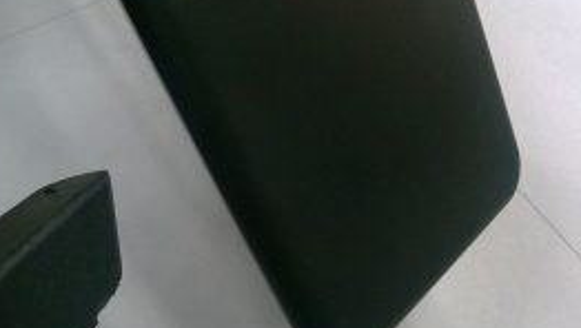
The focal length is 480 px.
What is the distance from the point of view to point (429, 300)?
18.0cm

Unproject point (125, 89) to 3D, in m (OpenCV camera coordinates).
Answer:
(-0.078, -0.035, 0.231)

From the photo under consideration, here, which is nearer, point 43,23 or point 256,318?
point 256,318

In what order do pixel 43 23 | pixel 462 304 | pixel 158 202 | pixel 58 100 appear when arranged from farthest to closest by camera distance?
pixel 43 23, pixel 58 100, pixel 158 202, pixel 462 304

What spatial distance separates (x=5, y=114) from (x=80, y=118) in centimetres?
3.5

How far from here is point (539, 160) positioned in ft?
0.682

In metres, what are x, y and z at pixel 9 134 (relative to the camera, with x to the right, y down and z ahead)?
(-0.126, -0.013, 0.220)

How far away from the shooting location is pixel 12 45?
0.804 ft

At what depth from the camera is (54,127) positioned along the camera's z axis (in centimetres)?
22.2

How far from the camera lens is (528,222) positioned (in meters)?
0.194

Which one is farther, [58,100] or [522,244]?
[58,100]

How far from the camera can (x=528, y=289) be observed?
18.1 centimetres

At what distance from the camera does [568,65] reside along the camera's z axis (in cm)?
23.3

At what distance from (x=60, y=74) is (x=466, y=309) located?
0.210 m

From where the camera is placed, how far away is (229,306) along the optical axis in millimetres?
181

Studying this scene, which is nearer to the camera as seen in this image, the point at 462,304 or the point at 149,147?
the point at 462,304

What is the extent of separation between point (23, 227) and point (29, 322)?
13 millimetres

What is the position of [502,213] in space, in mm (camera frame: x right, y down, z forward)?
(88, 21, 197)

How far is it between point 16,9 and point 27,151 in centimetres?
9.0

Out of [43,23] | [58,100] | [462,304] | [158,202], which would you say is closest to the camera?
[462,304]

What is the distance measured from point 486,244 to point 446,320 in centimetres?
3.6

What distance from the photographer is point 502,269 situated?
185mm
